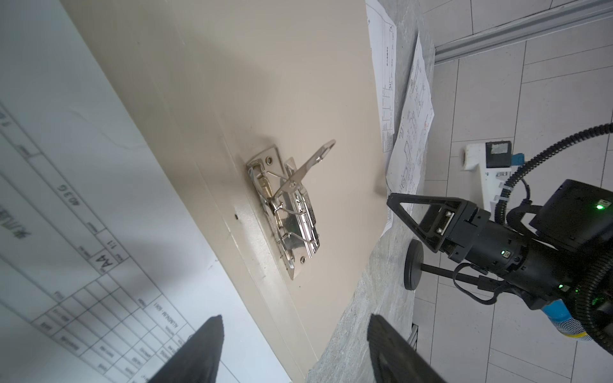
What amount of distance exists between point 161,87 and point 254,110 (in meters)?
0.053

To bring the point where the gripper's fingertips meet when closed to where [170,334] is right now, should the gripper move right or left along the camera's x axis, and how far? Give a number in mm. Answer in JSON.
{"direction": "left", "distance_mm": 67}

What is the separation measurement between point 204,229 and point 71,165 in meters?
0.060

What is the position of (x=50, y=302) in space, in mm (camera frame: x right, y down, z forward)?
(-94, 35, 81)

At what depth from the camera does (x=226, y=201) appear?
13.2 centimetres

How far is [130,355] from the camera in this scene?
0.332ft

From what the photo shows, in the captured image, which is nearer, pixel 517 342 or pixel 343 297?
pixel 343 297

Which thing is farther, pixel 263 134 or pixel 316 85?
pixel 316 85

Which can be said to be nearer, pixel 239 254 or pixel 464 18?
pixel 239 254

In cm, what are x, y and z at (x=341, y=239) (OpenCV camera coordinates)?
(5.1, 3.9, 24.5)

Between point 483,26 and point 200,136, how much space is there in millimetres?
715

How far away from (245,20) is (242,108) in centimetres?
4.9

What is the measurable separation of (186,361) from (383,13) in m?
0.392

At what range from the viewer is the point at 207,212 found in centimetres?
12.3

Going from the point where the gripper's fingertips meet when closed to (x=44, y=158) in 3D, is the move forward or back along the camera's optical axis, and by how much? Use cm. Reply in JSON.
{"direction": "back", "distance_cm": 1.8}

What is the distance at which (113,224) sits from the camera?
0.093m

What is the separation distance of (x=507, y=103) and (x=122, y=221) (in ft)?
2.518

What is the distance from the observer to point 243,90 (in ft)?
0.436

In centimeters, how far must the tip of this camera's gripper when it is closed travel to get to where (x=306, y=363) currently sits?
15.7

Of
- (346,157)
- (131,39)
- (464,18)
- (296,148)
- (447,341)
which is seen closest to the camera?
(131,39)

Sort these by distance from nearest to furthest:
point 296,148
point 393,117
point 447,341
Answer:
point 296,148
point 393,117
point 447,341

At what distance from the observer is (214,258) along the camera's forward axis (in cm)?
12.9

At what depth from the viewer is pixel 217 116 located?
122 millimetres

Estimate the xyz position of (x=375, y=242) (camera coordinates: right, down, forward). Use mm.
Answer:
(122, 58, 333)

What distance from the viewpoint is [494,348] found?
556mm

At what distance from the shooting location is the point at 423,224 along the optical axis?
297 millimetres

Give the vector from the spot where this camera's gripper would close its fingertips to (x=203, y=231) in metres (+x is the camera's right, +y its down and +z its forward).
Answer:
(-0.053, -0.036, 0.029)
